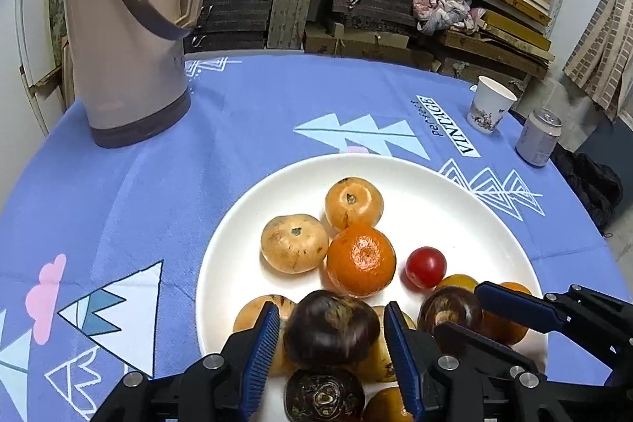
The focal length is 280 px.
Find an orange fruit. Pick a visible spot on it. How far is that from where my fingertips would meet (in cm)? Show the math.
Where the fingertips would meet: pixel (331, 310), depth ≈ 13.1 cm
Orange fruit: pixel (360, 258), depth ≈ 16.9 cm
Ahead = object depth − fingertip depth = 16.9 − 13.1 = 3.8 cm
Right of the fingertips ≈ 1.7 cm
Down from the fingertips ≈ -2.2 cm
Total distance = √(ahead² + right² + down²) = √(3.8² + 1.7² + (-2.2)²) = 4.7 cm
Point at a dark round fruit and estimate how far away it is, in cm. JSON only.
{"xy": [322, 395], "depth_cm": 13.0}
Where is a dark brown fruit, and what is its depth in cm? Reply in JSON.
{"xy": [329, 329], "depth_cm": 12.1}
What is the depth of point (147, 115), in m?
0.262
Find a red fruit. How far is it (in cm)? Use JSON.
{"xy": [426, 265], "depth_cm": 18.8}
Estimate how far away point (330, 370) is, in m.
0.139
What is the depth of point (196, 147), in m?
0.278
